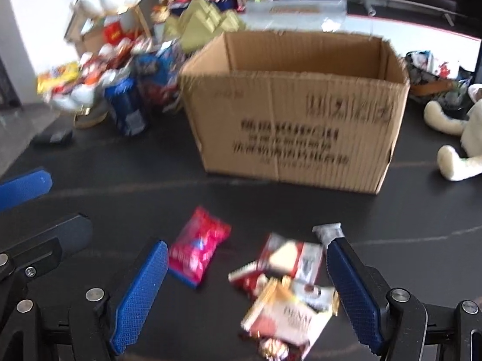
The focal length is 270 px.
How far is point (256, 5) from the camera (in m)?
0.461
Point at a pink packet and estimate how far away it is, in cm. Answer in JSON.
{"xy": [198, 251], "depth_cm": 25.5}
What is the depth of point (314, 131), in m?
0.261
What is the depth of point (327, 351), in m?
0.186
